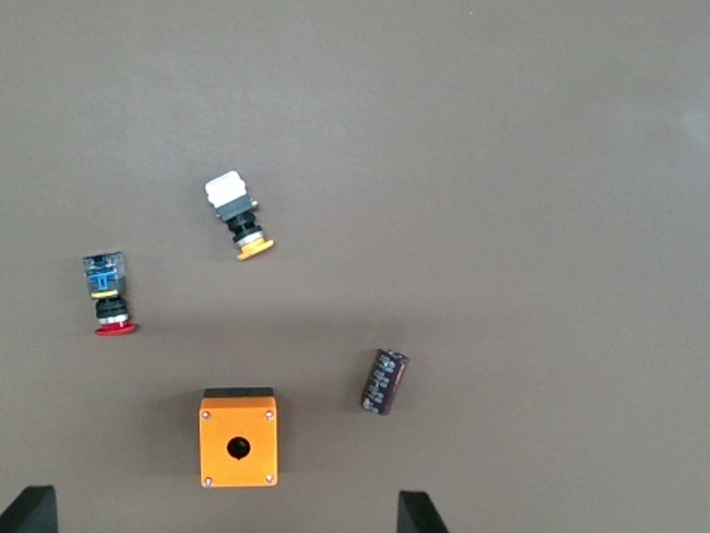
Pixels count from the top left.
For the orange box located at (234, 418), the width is 7.1 cm.
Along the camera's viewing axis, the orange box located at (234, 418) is 53.9 cm out.
